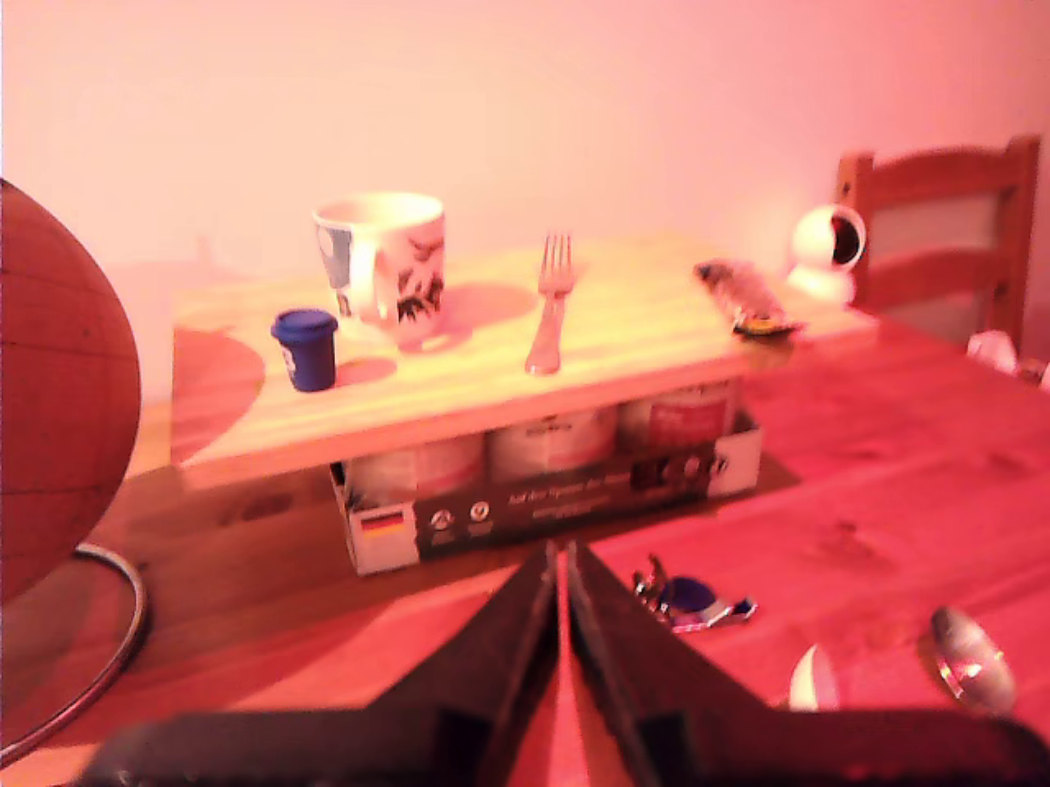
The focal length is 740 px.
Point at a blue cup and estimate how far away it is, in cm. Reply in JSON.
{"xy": [304, 332], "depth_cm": 41.4}
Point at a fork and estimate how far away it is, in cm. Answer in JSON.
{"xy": [555, 271], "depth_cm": 60.3}
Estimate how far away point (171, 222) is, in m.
0.663
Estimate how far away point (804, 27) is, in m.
0.833
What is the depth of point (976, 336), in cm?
111.7
